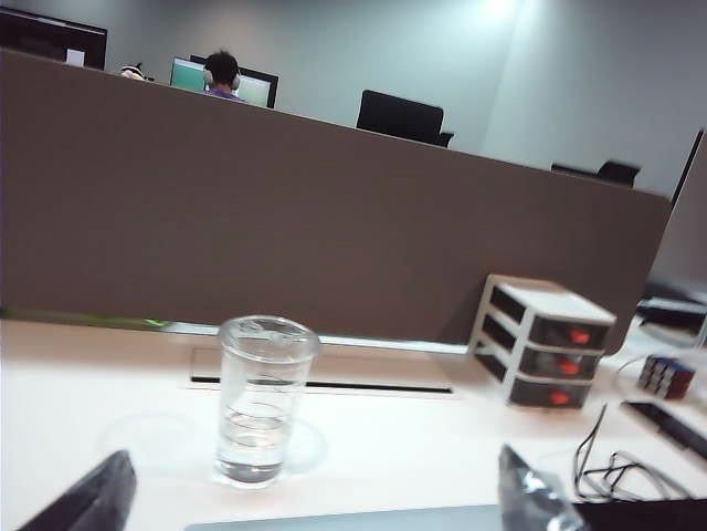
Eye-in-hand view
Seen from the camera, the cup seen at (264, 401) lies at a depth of 444 millimeters.
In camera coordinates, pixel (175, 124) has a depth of 641 millimeters.
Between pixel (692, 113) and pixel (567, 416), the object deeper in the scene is pixel (692, 113).
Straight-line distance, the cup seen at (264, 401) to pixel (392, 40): 3738 millimeters.
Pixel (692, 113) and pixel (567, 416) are 3072 millimeters apart.
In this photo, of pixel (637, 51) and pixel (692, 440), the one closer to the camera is pixel (692, 440).
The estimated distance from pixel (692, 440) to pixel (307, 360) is 622 millimeters.
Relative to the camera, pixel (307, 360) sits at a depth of 446 millimeters.
